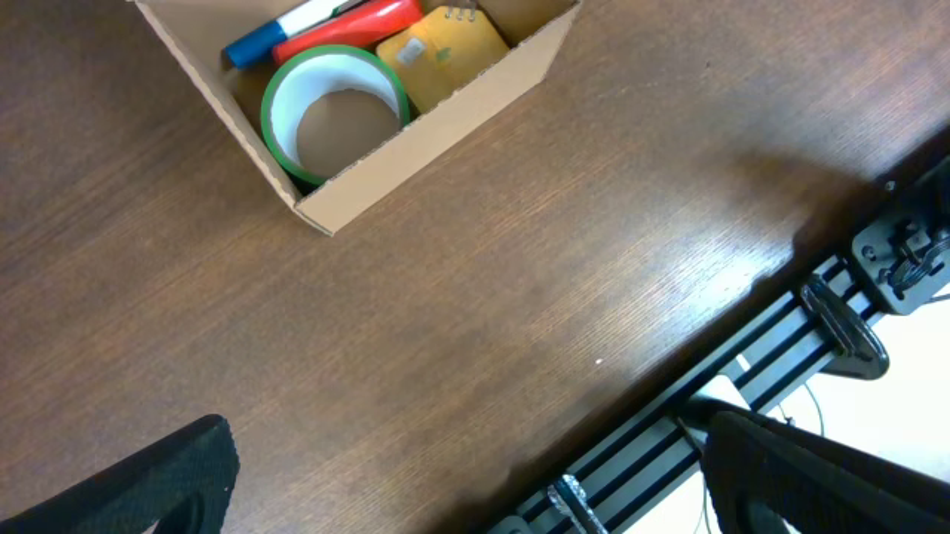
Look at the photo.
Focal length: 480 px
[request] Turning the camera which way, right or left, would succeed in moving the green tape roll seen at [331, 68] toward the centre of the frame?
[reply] left
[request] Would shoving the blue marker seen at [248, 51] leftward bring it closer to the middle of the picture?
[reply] no
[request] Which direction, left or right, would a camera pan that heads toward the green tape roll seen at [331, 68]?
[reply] left
